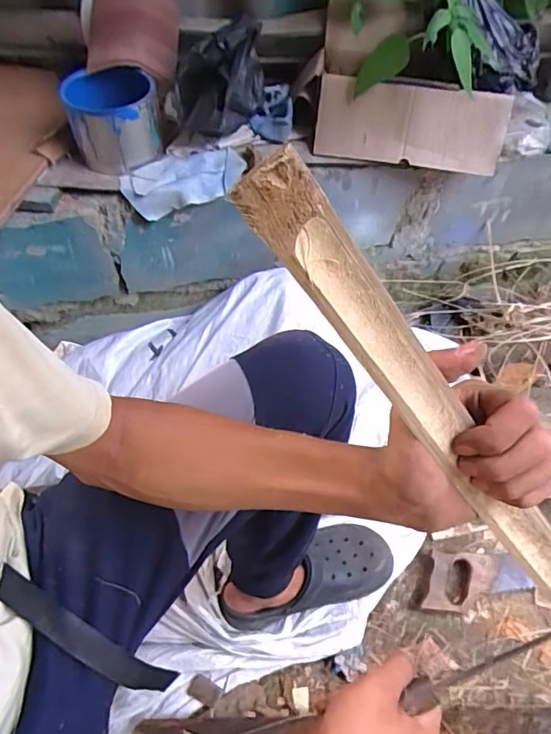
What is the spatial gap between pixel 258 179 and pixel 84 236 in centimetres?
81.8

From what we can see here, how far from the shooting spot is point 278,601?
752mm

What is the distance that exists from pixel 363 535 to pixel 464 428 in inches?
23.38

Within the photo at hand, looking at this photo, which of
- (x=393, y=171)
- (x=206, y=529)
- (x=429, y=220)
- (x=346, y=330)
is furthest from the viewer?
(x=429, y=220)

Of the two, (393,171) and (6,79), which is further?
(6,79)

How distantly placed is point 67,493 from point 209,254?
59.4cm

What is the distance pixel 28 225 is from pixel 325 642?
0.845m

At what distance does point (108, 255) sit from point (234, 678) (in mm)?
758

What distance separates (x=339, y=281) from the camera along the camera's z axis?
230 millimetres

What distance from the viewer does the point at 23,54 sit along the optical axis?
3.498ft

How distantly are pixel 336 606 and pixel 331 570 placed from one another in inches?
3.17

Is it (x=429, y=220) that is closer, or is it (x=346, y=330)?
(x=346, y=330)

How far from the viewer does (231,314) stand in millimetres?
983

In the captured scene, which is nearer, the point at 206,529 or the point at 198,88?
the point at 206,529

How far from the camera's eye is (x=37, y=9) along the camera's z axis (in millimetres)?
1016

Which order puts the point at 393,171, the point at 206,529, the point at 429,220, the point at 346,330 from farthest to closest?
the point at 429,220 → the point at 393,171 → the point at 206,529 → the point at 346,330

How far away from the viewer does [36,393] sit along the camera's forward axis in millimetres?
345

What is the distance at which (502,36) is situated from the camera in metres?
0.891

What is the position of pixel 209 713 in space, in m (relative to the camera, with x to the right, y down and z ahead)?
(-0.099, 0.517, 0.762)

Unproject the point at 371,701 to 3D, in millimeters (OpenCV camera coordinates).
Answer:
(67, 233, 356)

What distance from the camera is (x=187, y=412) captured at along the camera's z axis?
0.413 metres

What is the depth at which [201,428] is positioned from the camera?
1.309 feet

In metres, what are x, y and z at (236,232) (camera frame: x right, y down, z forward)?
(-0.073, -0.250, 0.947)
